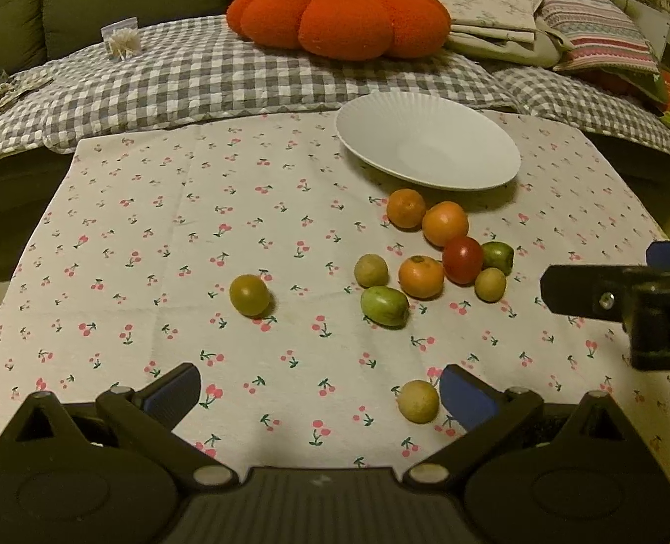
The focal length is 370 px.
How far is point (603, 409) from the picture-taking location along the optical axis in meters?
0.072

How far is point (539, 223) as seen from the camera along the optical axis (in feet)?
1.156

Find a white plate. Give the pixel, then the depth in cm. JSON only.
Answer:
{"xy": [429, 147], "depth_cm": 42.7}

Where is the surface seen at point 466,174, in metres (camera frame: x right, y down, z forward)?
(0.147, -0.108, 0.382)

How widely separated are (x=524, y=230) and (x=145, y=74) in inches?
21.14

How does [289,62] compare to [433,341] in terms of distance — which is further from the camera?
[289,62]

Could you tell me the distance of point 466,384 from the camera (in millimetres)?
113

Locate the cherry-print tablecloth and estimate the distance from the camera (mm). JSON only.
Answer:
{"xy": [177, 255], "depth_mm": 304}

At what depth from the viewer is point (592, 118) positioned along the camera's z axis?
20.84 inches

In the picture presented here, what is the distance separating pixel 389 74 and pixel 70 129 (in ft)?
1.569

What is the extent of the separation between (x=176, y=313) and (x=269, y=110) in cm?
31.2

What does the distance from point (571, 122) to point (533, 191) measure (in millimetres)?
283

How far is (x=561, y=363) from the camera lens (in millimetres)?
247

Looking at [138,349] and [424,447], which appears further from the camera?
[138,349]

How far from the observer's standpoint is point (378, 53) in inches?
17.65

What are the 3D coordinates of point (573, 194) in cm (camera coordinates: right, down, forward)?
(30.8, -10.2, 39.4)

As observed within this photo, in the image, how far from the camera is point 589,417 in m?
0.071

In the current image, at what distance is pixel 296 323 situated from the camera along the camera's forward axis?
0.880 feet

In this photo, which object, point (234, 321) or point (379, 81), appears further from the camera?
point (379, 81)
